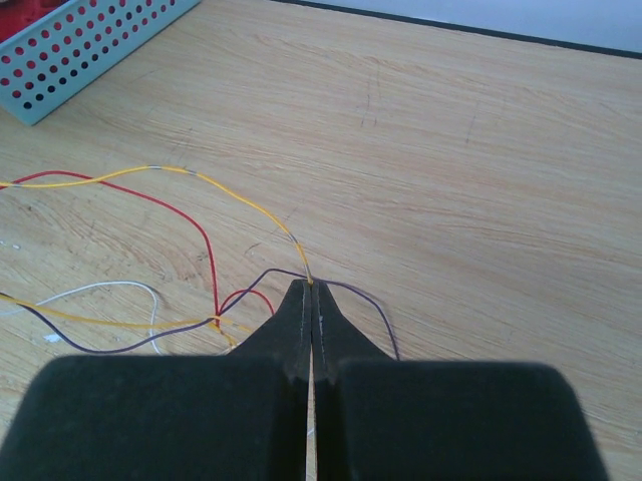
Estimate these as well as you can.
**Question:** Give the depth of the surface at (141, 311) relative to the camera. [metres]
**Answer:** Around 0.315 metres.

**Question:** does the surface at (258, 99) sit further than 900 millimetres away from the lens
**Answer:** no

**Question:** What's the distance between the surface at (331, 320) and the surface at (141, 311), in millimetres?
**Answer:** It comes to 262 millimetres.

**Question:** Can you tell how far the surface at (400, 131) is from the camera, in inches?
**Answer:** Looks like 14.9 inches.

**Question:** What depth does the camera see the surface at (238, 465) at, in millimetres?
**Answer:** It's about 30 millimetres away.

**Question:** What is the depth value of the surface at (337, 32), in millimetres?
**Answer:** I'd say 458 millimetres.

